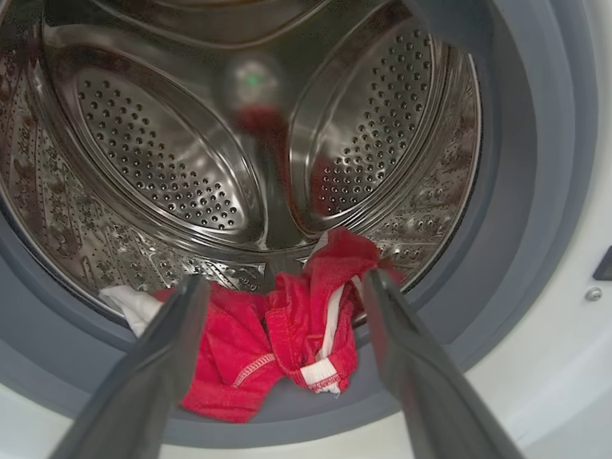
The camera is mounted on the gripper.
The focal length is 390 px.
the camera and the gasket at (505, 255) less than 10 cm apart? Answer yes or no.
No.
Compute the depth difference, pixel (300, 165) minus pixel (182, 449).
26.0 cm.
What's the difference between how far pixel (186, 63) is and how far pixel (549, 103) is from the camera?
29.8 cm.
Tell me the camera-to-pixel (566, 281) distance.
20.9 cm.
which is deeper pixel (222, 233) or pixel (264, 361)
Pixel (222, 233).
